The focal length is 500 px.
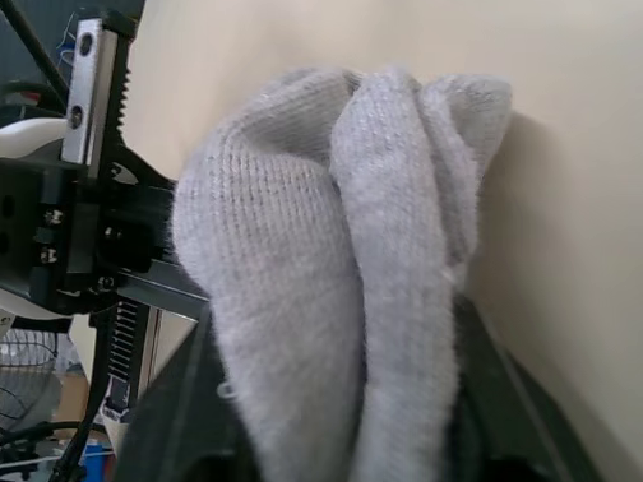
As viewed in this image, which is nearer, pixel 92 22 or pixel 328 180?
pixel 328 180

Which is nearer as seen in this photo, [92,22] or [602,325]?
[602,325]

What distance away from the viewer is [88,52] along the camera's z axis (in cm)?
13.3

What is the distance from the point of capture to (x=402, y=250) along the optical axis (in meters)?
0.065

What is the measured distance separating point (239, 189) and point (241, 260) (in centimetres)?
1.1

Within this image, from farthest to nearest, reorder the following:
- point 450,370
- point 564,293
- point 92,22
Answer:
point 92,22 → point 564,293 → point 450,370

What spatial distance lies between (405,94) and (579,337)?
0.158 feet

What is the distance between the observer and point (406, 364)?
0.062 meters

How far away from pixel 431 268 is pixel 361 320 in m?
0.012

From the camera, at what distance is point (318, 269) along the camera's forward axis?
0.219 ft

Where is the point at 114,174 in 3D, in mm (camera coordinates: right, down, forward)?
(-61, -20, 144)

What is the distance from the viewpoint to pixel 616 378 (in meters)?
0.077

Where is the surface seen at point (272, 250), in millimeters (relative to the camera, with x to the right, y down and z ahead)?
(-7, 1, 67)

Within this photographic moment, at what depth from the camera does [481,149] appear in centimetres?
9.1

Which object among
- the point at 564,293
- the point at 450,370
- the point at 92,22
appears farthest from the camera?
the point at 92,22

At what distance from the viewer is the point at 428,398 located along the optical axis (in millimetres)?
61

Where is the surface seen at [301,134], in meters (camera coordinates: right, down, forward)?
(-0.003, -0.018, 0.085)

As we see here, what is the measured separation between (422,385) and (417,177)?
26 millimetres

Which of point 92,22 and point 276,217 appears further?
point 92,22

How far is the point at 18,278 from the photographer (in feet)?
0.465

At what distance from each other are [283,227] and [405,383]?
25 mm

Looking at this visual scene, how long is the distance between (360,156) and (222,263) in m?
0.024

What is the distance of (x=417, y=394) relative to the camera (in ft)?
0.202
